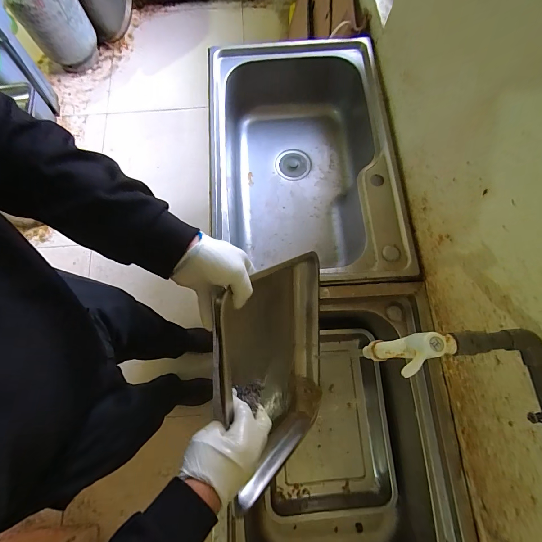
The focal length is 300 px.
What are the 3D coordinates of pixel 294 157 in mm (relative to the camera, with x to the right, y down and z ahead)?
(73, -357, 943)

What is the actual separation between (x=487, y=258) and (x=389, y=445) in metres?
0.516

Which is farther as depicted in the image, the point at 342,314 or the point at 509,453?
the point at 342,314

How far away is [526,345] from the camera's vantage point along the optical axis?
1.152 ft

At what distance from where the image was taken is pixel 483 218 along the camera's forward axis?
1.463ft

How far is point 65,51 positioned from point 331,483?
2.268 meters

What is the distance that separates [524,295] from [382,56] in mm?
698

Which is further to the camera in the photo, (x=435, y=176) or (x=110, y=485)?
(x=110, y=485)

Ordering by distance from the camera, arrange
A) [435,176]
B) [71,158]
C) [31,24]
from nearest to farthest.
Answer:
1. [71,158]
2. [435,176]
3. [31,24]

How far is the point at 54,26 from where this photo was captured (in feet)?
4.918

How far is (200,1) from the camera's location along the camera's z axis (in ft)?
6.271

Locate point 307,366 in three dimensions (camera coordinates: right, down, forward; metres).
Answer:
(0.081, 0.210, 0.660)

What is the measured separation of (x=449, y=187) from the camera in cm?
53.2

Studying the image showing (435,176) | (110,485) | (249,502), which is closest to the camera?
(249,502)

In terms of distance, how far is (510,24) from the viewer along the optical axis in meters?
0.404

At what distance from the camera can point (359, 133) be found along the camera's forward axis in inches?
37.35

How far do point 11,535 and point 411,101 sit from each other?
71.55 inches

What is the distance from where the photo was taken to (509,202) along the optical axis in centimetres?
40.4

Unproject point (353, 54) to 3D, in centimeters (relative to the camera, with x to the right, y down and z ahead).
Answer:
(22.7, -59.9, 82.9)

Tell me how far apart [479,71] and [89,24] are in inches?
82.21

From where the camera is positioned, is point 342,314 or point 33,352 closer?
point 33,352

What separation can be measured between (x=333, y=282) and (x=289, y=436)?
0.328 meters

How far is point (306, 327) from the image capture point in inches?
25.52
